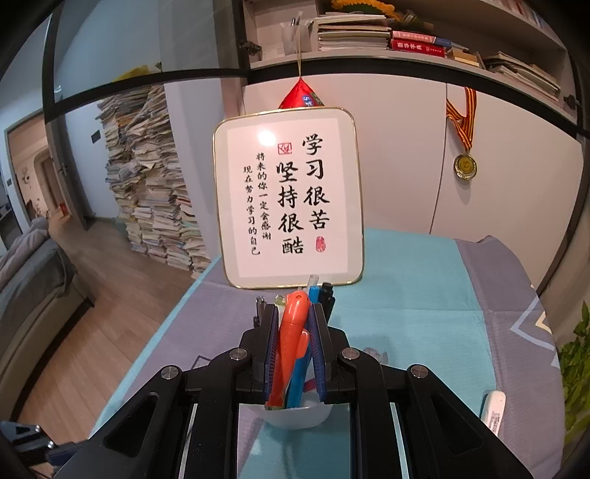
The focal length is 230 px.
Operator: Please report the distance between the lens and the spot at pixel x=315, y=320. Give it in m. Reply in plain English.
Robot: From where the picture was taken, the spot at pixel x=315, y=320 is about 0.106 meters away.
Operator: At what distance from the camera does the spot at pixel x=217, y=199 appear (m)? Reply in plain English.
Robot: From the lens, the spot at pixel x=217, y=199 is about 0.295 meters away.
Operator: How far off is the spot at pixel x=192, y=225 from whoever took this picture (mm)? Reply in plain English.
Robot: The distance between the lens and the spot at pixel x=192, y=225 is 953 millimeters.
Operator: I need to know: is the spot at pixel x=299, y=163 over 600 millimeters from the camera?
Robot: no
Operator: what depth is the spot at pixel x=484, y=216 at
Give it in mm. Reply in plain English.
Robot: The spot at pixel x=484, y=216 is at a depth of 452 millimeters.
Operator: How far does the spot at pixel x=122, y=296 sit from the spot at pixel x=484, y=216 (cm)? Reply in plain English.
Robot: The real-world distance between the spot at pixel x=484, y=216 and the spot at pixel x=122, y=296 is approximately 170.7 centimeters.
